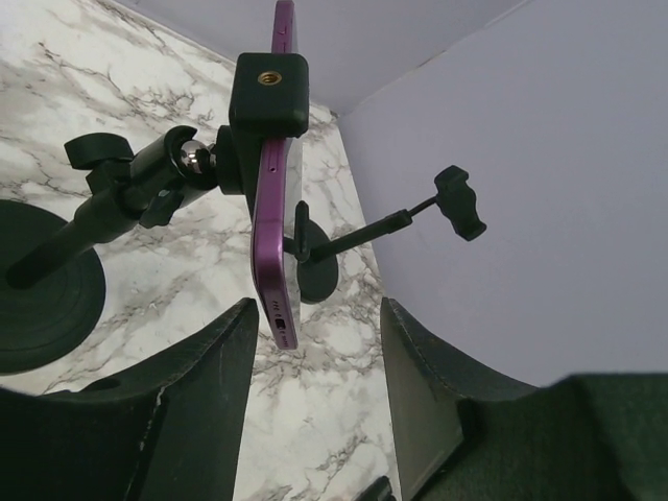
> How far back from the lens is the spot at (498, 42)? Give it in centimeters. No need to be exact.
60 cm
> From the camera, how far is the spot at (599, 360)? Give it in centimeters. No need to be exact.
52 cm
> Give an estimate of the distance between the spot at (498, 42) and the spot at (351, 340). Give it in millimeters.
487 mm
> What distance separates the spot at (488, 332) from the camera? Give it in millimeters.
605 mm
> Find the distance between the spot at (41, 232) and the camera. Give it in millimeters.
272 mm
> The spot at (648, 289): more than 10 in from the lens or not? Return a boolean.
true
